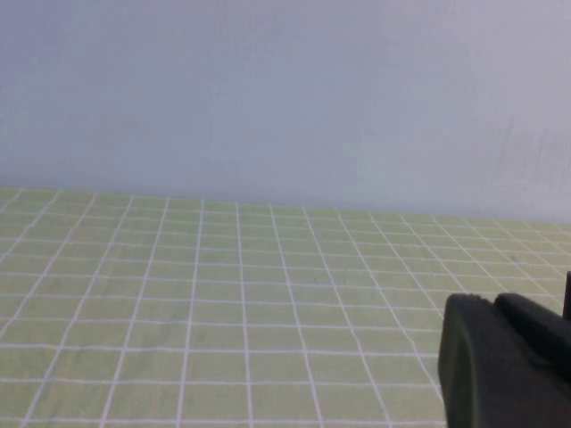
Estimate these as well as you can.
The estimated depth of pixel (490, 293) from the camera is 606 millimetres.
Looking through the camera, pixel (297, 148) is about 789 millimetres away.
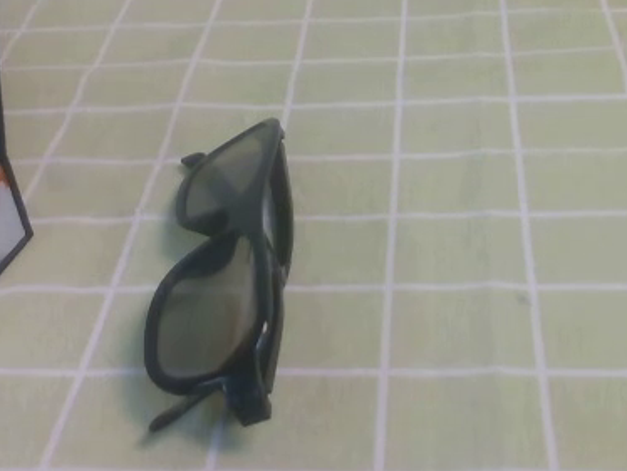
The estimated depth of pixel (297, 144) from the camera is 435 millimetres.
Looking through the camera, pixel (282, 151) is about 391 millimetres away.
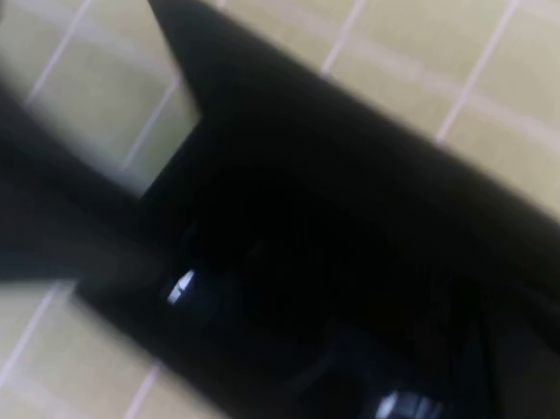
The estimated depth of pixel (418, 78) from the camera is 207 millimetres.
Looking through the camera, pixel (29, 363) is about 216 millimetres away.
